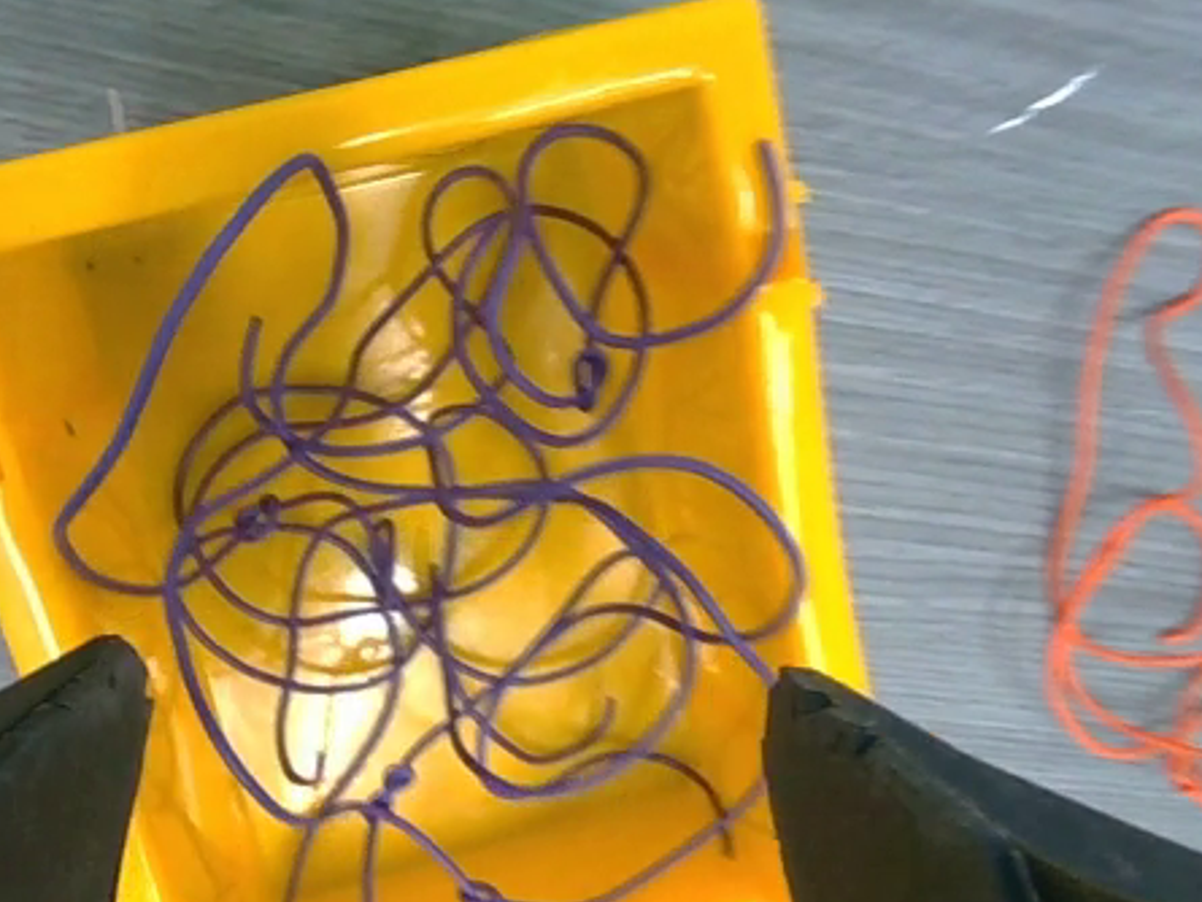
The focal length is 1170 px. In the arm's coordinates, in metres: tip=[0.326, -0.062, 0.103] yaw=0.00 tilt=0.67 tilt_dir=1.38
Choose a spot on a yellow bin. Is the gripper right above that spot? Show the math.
Yellow bin: at (33, 252)
Where the gripper would land: (389, 534)
Gap right in the picture ~ -0.051 m
Gap up in the picture ~ 0.054 m
Picture right, in the arm's axes = (cos(yaw), sin(yaw)) = (cos(0.00), sin(0.00)) = (1.000, 0.000)
Picture up, in the arm's axes = (-sin(yaw), cos(yaw)) = (0.000, 1.000)
Move = gap right * picture right + gap up * picture up = -0.051 * (1.000, 0.000) + 0.054 * (0.000, 1.000) = (-0.051, 0.054) m
New position = tip + move = (0.326, -0.062) + (-0.051, 0.054) = (0.275, -0.008) m
Distance to move = sqrt((-0.051)**2 + 0.054**2) = 0.074 m
Lined up (within 0.02 m)? 0.074 >= 0.02, so no
